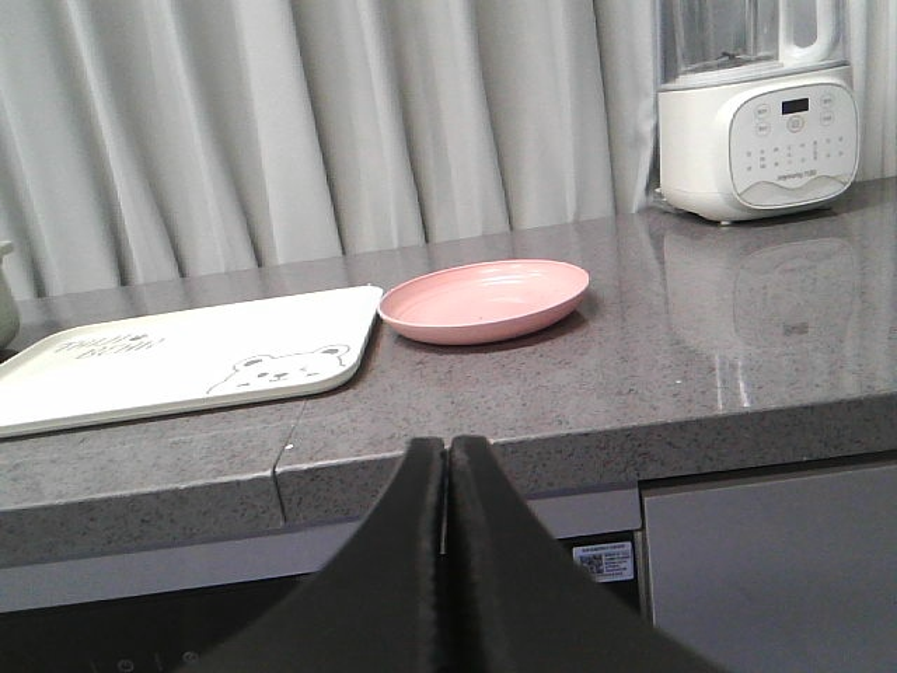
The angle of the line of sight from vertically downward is 70 deg.
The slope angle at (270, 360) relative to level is 1 deg.
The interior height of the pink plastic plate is 2.3 centimetres.
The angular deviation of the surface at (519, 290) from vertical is 79 deg.
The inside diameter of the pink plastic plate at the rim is 18.9 centimetres.
